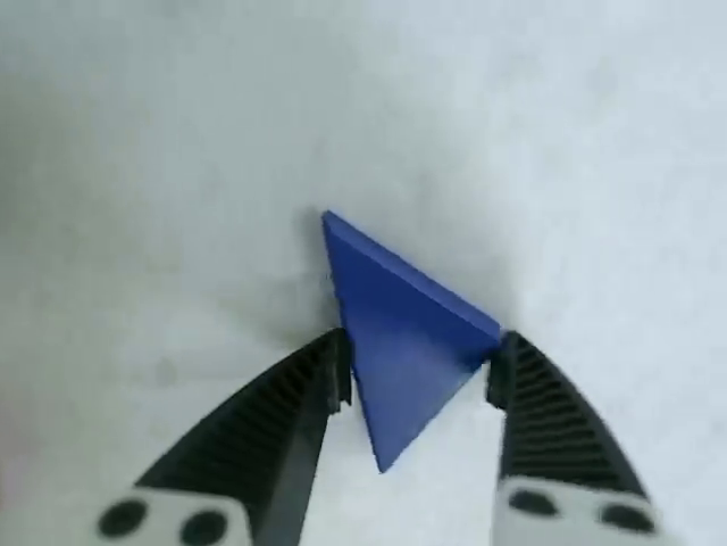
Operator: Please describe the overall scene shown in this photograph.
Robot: A flat, dark blue triangular piece is positioned between the two black, ridged fingers of a gripper. The fingers are attached to light-coloured parts with dark round spots, and the background is a pale, mostly plain surface.
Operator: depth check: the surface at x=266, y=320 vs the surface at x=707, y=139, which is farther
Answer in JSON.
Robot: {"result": "surface at x=266, y=320"}
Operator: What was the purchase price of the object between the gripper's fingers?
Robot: The photo cannot show its price.
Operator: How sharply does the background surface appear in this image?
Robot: The background surface appears soft and blurry, with little fine detail.
